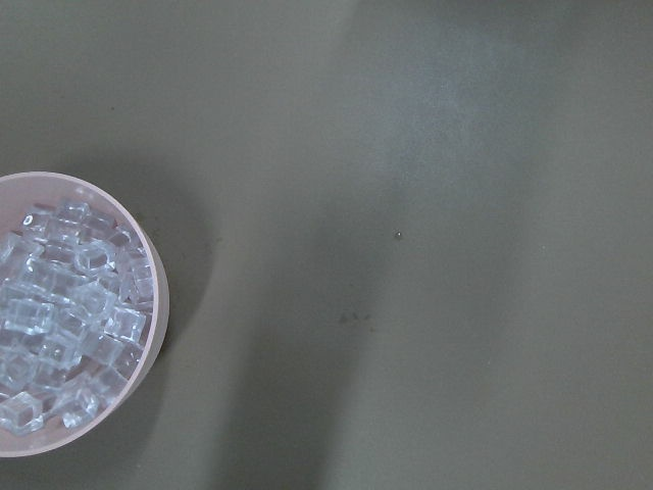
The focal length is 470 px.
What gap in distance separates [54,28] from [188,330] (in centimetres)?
34.3

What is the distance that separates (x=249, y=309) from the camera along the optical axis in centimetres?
41.8

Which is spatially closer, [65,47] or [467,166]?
[467,166]

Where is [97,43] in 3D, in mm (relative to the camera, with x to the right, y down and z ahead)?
(-233, -202, 475)

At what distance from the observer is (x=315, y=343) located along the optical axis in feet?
1.342

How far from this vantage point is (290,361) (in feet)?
1.338

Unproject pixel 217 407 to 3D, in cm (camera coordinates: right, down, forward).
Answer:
(-9.4, 14.1, 40.5)

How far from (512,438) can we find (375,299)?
15.8 cm

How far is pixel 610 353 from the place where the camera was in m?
0.392

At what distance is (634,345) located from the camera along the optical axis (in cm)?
39.2

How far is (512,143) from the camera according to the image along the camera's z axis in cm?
42.9

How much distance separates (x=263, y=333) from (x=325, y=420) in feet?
0.296

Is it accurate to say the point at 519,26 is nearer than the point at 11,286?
No

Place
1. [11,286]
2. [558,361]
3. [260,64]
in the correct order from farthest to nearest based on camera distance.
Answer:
1. [260,64]
2. [558,361]
3. [11,286]

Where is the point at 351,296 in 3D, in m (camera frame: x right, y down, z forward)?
(0.021, 0.047, 0.414)

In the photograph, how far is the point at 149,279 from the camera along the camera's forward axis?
0.367 meters

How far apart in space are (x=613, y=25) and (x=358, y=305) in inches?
14.10

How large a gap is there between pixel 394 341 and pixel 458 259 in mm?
91

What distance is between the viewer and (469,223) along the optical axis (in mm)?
419

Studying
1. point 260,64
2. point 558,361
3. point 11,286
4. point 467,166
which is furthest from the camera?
point 260,64

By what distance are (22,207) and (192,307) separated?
0.158 metres

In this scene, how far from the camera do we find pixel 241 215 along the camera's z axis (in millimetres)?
433

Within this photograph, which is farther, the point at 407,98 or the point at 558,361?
the point at 407,98
